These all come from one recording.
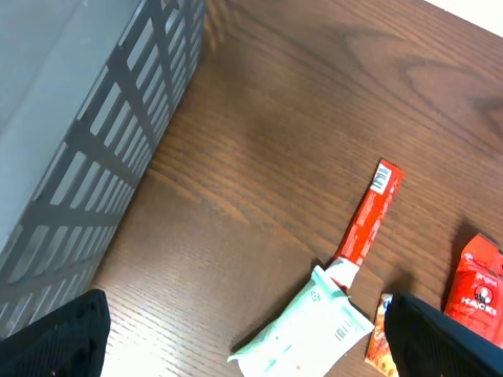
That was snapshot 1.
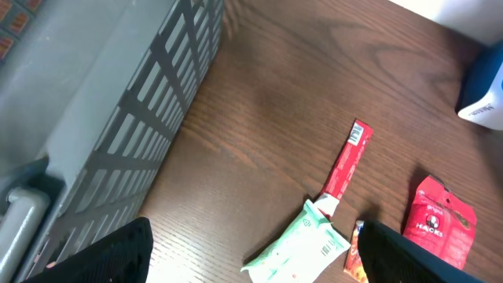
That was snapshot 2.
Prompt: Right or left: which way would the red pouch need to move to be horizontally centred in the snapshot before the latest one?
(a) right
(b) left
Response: b

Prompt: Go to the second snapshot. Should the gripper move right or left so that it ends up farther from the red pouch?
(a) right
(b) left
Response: b

